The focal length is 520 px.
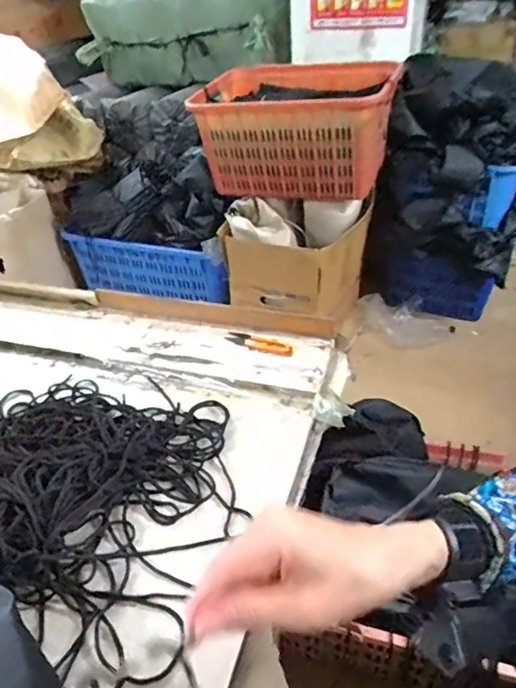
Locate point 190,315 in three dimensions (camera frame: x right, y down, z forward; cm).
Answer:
(-9.9, -4.2, 77.0)

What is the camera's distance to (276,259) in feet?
4.990

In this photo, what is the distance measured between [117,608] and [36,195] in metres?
1.644

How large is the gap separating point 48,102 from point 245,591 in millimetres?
1854

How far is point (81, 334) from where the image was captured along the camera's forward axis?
77.2 cm

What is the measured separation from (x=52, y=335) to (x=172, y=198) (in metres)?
1.108

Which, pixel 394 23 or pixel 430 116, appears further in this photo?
pixel 430 116

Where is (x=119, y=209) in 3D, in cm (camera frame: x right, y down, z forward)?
(-46.7, -45.3, 177.1)

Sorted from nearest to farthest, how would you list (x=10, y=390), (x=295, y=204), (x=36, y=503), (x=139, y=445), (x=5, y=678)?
(x=5, y=678)
(x=36, y=503)
(x=139, y=445)
(x=10, y=390)
(x=295, y=204)

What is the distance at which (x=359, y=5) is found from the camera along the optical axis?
5.306 ft

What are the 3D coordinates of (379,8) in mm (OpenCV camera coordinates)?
(370, -1020, 1594)

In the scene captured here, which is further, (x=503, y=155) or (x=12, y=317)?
(x=503, y=155)

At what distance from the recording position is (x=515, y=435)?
1.401 m

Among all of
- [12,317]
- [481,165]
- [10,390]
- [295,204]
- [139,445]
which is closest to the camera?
[139,445]

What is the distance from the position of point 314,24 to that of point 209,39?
0.372 m

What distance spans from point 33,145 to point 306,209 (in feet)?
3.074

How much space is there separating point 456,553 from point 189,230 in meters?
1.561

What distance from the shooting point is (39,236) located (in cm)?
181.6

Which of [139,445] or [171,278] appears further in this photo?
[171,278]

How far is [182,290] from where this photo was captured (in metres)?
1.812

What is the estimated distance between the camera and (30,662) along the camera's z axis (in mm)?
375

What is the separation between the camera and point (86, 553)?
486 mm

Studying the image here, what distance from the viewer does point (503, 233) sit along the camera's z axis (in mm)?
1592
